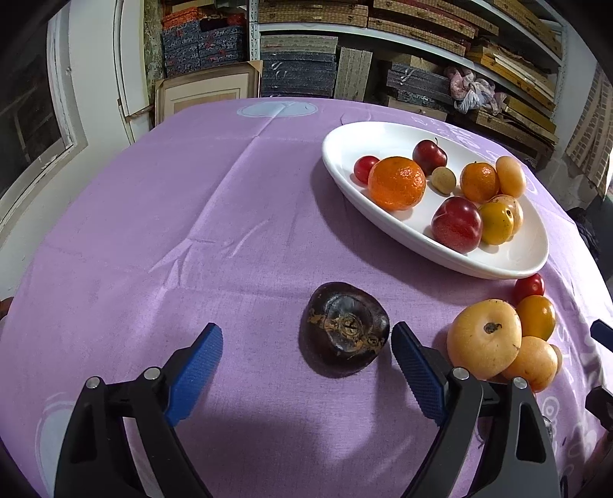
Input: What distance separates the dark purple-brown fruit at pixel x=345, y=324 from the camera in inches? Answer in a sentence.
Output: As far as I can tell, the dark purple-brown fruit at pixel x=345, y=324 is 4.2 inches from the camera.
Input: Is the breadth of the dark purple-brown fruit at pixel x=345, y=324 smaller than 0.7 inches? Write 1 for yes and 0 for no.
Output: 0
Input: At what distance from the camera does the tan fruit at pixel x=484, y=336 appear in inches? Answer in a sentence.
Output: As far as I can tell, the tan fruit at pixel x=484, y=336 is 3.6 inches from the camera.
